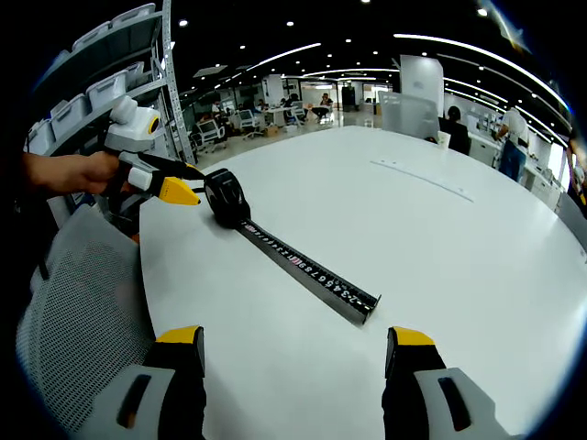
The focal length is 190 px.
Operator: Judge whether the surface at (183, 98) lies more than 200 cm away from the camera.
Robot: yes
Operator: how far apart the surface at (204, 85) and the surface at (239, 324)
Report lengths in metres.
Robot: about 6.133 m
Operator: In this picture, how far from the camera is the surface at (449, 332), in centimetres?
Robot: about 13.1 cm
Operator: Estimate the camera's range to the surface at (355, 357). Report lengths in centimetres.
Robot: about 13.6 cm
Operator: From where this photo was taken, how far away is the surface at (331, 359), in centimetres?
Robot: about 13.8 cm
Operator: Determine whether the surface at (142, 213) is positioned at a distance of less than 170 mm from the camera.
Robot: no
